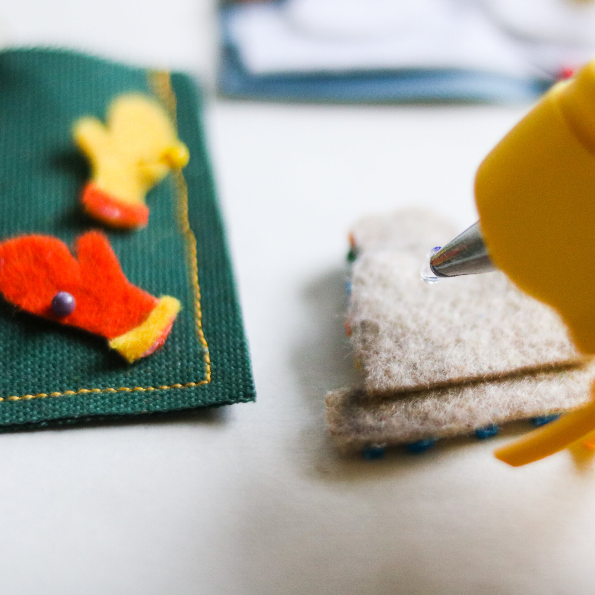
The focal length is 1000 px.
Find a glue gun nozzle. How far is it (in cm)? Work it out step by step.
Location: (463, 255)
Opposite edges: (432, 270), (485, 245)
Size in the image = sqrt((485 - 432)^2 + (270 - 245)^2) = 59 px
True size: about 1.1 cm
Depth = focal length * true size / size in the image = 1000 * 1.1 / 59 = 18.6 cm
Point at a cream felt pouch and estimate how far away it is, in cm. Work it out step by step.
Location: (446, 343)
Opposite edges: (349, 303), (583, 402)
Size in the image = sqrt((583 - 349)^2 + (402 - 303)^2) = 254 px
True size: about 5.2 cm
Depth = focal length * true size / size in the image = 1000 * 5.2 / 254 = 20.5 cm
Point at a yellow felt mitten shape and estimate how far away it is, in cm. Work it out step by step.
Location: (127, 159)
Opposite edges: (110, 225), (144, 95)
Size in the image = sqrt((144 - 110)^2 + (225 - 95)^2) = 134 px
True size: about 3.1 cm
Depth = focal length * true size / size in the image = 1000 * 3.1 / 134 = 23.1 cm
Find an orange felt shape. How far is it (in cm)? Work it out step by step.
Location: (112, 209)
Opposite edges: (81, 195), (147, 223)
Size in the image = sqrt((147 - 81)^2 + (223 - 195)^2) = 72 px
True size: about 1.6 cm
Depth = focal length * true size / size in the image = 1000 * 1.6 / 72 = 22.2 cm
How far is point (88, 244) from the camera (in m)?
0.211
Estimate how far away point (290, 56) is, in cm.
27.8
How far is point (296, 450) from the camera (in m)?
0.196
